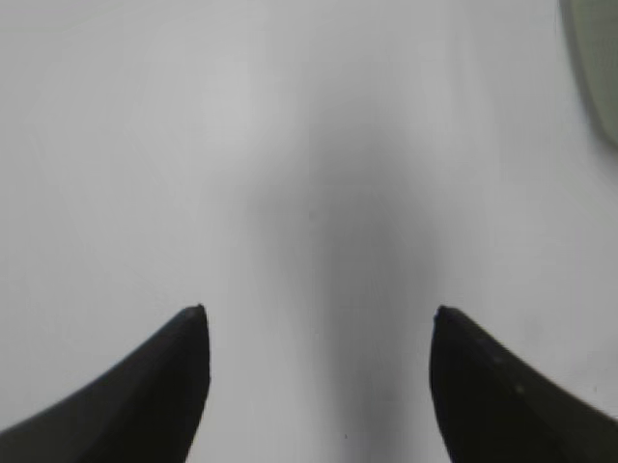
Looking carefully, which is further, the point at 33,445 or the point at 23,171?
the point at 23,171

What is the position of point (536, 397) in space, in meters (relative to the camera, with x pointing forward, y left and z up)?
(0.078, -0.037, -0.030)

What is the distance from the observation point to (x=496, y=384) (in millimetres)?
84

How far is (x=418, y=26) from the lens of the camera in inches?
11.97

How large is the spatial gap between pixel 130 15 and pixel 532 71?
25.7 centimetres

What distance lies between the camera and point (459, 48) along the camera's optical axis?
309 millimetres

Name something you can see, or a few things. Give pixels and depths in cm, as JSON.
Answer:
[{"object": "basket", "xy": [597, 68], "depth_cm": 30.4}]

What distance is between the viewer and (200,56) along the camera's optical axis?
0.961 ft

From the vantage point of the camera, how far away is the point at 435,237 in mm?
328

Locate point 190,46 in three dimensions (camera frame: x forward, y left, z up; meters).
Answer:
(0.291, 0.072, 0.103)

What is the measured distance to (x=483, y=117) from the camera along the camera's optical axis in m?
0.319

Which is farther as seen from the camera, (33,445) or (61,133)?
(61,133)

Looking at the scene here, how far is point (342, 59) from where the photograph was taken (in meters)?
0.302

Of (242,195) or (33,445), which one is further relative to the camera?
(242,195)

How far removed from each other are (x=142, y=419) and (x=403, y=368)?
0.947 feet

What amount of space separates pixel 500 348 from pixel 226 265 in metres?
0.238

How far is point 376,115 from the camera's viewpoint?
0.310 metres

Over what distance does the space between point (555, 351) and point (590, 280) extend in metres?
0.058
